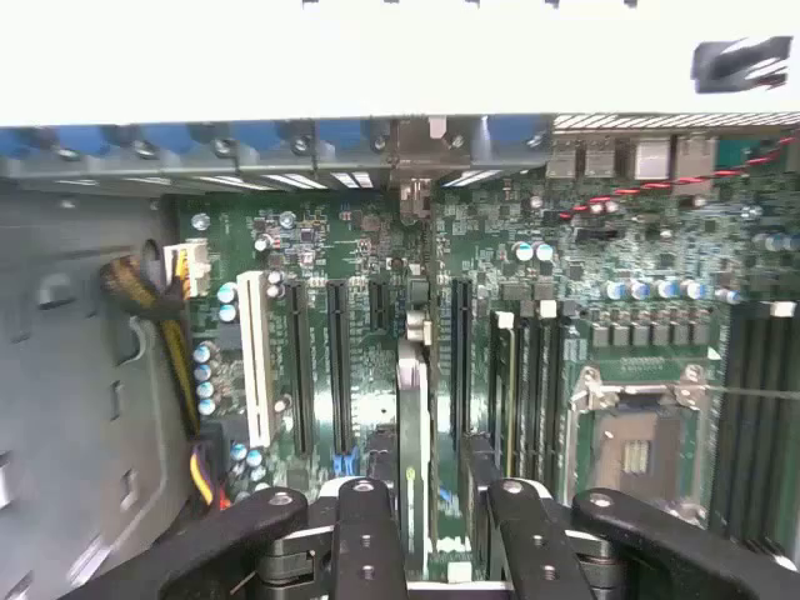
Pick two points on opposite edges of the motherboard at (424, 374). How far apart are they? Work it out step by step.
True span ≈ 30.7 cm
Opposite edges: (198, 400), (790, 333)
Apparent span = sqrt((790 - 198)^2 + (400 - 333)^2) = 596 px
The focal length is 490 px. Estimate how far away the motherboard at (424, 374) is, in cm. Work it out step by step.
Depth = focal length * true span / apparent span = 490 * 30.7 / 596 = 25.2 cm
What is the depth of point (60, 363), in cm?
16.0
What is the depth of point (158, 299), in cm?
18.1
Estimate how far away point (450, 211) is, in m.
0.240
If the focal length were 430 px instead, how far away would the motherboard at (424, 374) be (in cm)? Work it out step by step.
Depth = focal length * true span / apparent span = 430 * 30.7 / 596 = 22.1 cm
